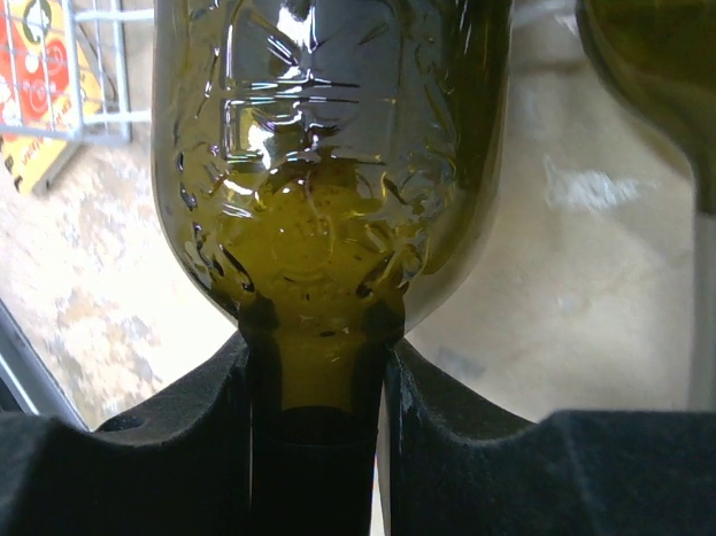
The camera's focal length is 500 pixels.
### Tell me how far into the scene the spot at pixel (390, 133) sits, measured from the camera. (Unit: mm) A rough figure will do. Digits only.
82

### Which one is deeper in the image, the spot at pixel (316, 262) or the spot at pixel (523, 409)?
spot at pixel (523, 409)

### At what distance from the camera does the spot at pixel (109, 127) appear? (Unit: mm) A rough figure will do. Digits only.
229

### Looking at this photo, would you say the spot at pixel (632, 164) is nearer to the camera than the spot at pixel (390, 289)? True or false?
false

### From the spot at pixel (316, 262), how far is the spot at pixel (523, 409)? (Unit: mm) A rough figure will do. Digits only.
108

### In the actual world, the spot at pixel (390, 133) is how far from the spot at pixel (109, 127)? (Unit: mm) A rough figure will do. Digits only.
197

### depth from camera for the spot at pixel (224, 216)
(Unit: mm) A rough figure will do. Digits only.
85

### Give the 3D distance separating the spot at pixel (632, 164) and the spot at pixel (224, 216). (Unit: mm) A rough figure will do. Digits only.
119

